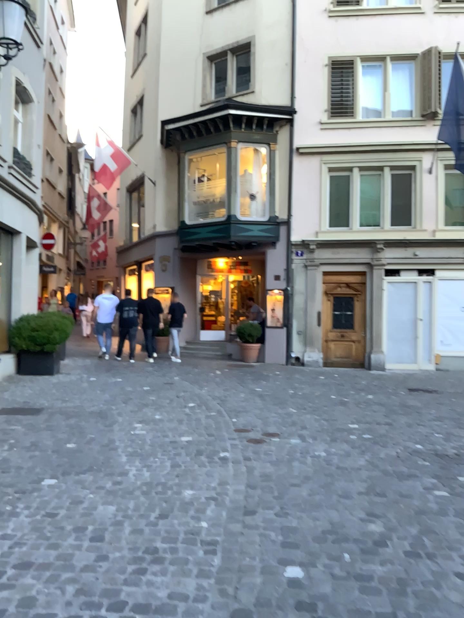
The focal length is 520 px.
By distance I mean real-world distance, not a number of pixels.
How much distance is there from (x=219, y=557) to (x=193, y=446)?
2.29 metres

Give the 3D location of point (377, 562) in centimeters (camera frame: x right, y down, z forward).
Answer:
(75, 134, 267)

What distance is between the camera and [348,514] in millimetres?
3330

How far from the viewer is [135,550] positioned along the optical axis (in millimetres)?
2766

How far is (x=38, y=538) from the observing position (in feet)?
9.51

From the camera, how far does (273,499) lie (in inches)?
142

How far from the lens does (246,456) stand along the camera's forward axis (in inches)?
185

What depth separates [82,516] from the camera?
320cm

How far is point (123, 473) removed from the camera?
4090mm

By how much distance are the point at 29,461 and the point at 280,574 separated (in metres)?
2.63

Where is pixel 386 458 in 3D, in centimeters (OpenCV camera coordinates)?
(138, 138, 461)

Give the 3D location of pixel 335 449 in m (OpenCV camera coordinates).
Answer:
(1.00, 1.39, 4.95)

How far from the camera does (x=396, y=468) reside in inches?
170

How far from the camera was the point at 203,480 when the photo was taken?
399 cm
